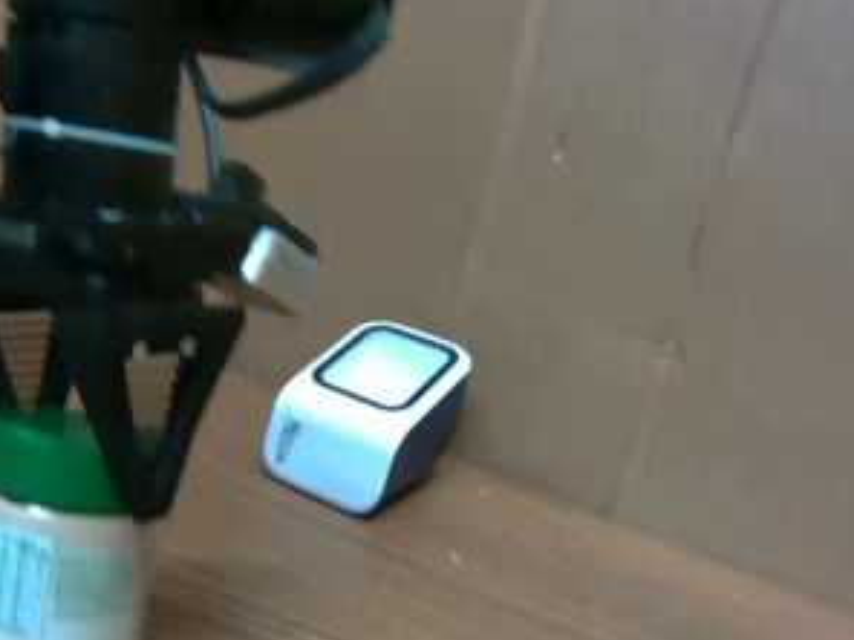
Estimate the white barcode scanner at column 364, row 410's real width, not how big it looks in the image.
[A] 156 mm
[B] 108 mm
[B]
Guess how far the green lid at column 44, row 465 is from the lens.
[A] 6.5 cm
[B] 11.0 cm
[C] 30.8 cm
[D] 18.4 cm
[C]
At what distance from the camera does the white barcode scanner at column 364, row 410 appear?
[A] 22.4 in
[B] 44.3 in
[A]
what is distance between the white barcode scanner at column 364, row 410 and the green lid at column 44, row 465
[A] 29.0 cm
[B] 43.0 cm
[A]
